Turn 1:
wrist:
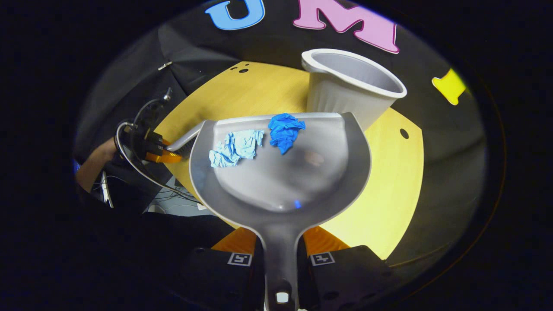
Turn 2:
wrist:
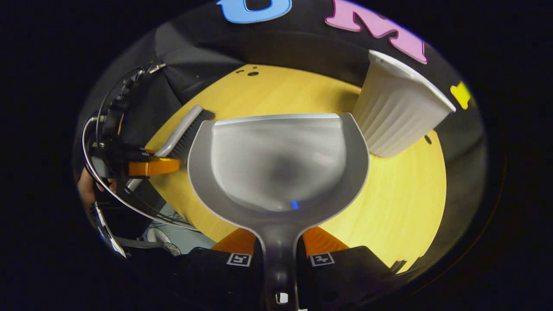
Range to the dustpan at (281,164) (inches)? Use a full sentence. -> The distance from the camera to the dustpan at (281,164) is 6.2 inches.
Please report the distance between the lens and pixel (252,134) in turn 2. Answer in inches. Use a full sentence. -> From where the picture was taken, pixel (252,134) in turn 2 is about 6.6 inches away.
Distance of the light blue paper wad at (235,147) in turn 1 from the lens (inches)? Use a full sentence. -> The camera sees the light blue paper wad at (235,147) in turn 1 at a depth of 6.3 inches.
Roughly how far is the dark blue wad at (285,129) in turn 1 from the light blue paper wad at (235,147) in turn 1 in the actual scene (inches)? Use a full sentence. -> The distance separating the dark blue wad at (285,129) in turn 1 and the light blue paper wad at (235,147) in turn 1 is roughly 2.5 inches.
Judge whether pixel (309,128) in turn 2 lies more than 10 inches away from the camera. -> no
